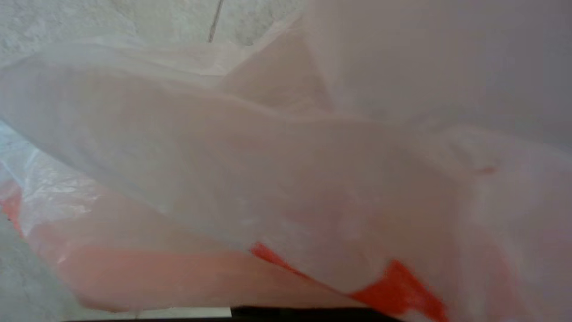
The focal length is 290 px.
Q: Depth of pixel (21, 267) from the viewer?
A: Close to 38 centimetres.
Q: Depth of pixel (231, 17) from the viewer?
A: Close to 29 centimetres.
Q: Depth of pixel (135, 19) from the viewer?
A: Close to 29 centimetres.
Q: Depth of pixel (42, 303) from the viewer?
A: Close to 40 centimetres.
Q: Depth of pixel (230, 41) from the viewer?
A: Close to 30 centimetres.
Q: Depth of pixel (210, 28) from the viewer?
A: Close to 29 centimetres.
